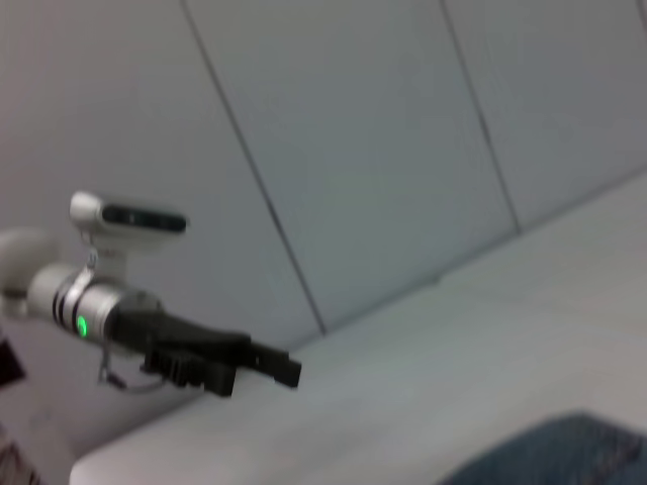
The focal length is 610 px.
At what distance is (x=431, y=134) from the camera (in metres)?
0.971

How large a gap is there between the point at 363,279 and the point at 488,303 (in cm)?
22.1

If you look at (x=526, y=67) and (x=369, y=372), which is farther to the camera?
(x=526, y=67)

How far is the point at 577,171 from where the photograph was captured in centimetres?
107.4

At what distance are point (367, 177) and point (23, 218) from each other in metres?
0.481

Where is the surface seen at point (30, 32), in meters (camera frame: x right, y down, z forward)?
(-0.376, -0.265, 0.775)

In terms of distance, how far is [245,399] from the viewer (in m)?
0.821

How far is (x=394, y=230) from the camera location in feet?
3.197

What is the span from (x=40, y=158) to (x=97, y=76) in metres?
0.129

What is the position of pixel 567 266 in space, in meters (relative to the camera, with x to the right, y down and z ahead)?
(0.322, 0.030, 0.837)

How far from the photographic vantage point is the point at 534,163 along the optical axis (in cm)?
104.1

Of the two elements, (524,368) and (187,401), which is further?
(187,401)

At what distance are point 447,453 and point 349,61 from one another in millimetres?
598

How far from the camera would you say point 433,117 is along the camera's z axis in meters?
0.968

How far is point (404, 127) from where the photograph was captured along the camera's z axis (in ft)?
3.132

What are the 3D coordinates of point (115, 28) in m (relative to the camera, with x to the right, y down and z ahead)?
(-0.280, -0.281, 0.807)

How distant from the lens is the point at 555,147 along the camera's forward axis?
3.445 feet

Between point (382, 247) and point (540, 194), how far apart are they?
303mm

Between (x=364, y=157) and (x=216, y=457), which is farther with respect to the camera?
(x=364, y=157)

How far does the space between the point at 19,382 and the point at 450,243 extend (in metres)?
1.224

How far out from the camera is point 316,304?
0.948m
